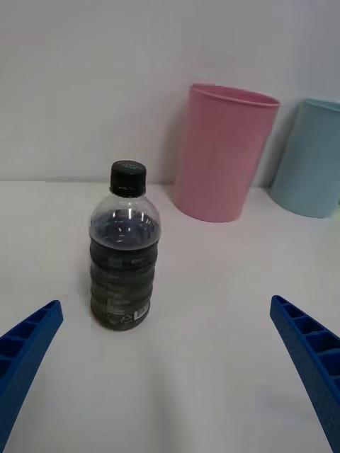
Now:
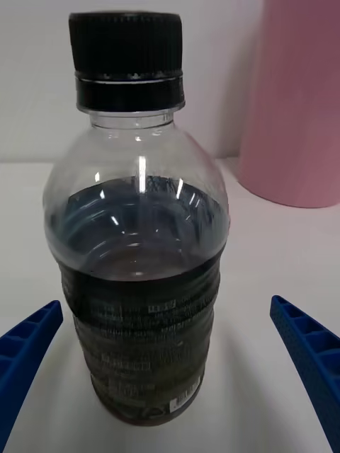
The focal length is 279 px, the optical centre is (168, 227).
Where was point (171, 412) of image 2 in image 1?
[135, 319]
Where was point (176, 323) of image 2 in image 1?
[141, 268]
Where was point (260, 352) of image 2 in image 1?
[179, 298]
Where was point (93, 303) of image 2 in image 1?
[110, 260]
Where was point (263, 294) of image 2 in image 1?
[183, 271]
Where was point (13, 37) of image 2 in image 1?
[11, 93]
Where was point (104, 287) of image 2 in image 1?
[116, 252]
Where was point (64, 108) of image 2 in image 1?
[46, 144]
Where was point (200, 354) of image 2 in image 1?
[149, 289]
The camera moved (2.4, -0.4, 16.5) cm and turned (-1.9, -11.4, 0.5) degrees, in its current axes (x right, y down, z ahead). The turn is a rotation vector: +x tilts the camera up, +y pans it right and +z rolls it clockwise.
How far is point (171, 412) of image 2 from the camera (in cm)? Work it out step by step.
Match in image 1: (135, 319)
Lens distortion: small
With the camera's turn undone = (135, 319) rotated by (1.9, 11.4, -0.5) degrees = (192, 309)
Parallax in y = 309 − 412 = -103 px
Pixels from centre = 309 − 227 = 82 px
Depth = (focal length × move down − pixels from centre × move ahead) / parallax = (279 × (-0.4) − 82 × 16.5) / (-103) = (-111.6 − 1353) / (-103) = -1464.6 / (-103) = 14.2 cm
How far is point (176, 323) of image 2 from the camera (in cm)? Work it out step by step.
Match in image 1: (141, 268)
Lens distortion: small
With the camera's turn undone = (141, 268) rotated by (1.9, 11.4, -0.5) degrees = (197, 259)
Parallax in y = 259 − 323 = -64 px
Pixels from centre = 259 − 227 = 32 px
Depth = (focal length × move down − pixels from centre × move ahead) / parallax = (279 × (-0.4) − 32 × 16.5) / (-64) = (-111.6 − 528) / (-64) = -639.6 / (-64) = 10.0 cm
